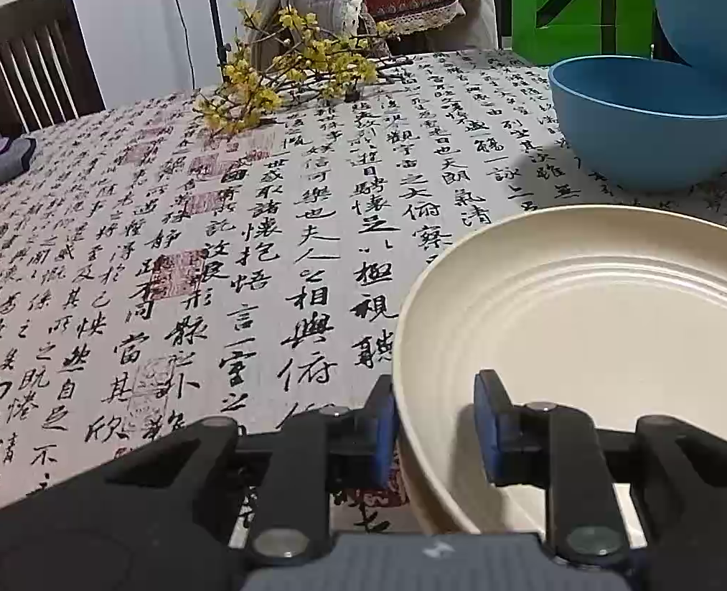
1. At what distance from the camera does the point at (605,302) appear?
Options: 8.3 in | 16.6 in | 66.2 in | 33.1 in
8.3 in
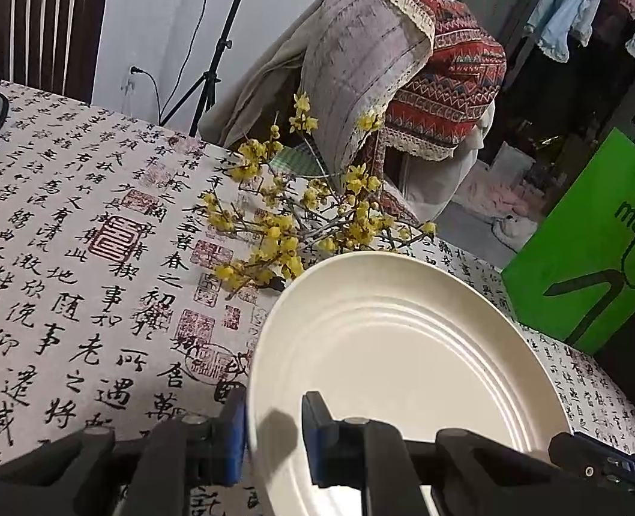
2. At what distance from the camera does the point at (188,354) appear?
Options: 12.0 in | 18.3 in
12.0 in
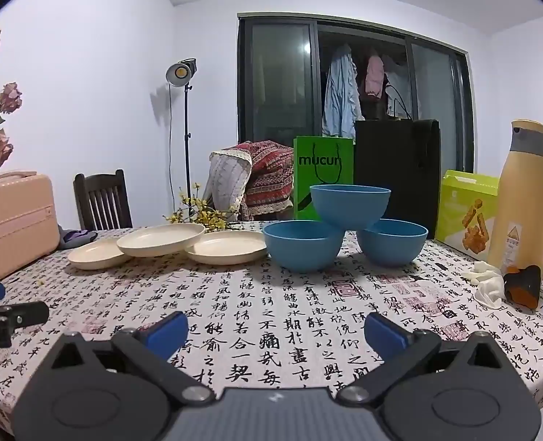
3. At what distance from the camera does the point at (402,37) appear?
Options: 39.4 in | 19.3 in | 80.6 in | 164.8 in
80.6 in
